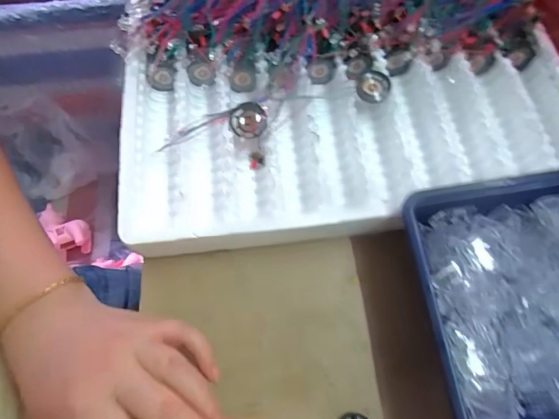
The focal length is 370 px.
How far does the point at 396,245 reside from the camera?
0.28m

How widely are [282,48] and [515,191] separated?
19.7 centimetres

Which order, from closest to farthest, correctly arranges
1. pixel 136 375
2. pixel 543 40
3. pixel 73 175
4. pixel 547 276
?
pixel 136 375
pixel 547 276
pixel 543 40
pixel 73 175

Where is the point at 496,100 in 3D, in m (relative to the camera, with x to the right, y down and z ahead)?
(0.178, -0.090, 0.302)

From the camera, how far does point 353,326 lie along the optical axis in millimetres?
256

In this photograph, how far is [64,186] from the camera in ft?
3.45

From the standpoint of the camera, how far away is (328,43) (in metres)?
0.30

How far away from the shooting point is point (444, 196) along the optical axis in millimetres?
230

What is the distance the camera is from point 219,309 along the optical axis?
0.26 m

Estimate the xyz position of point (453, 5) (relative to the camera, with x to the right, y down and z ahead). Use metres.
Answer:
(0.134, -0.158, 0.285)

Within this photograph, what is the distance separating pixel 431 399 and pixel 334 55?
0.27m

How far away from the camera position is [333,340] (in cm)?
25.4

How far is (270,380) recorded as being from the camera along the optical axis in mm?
244

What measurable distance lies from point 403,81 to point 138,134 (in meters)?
0.22

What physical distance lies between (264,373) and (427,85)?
247 millimetres

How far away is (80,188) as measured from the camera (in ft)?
3.40

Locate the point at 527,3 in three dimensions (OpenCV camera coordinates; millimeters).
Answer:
(200, -166, 297)

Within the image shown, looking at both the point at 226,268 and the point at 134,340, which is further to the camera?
the point at 226,268

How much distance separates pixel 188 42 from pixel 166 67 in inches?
1.12

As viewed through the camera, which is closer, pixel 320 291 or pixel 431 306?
pixel 431 306

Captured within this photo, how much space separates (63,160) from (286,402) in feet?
3.43

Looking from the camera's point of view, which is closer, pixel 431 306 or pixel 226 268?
pixel 431 306

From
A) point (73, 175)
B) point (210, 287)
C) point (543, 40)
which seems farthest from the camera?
point (73, 175)
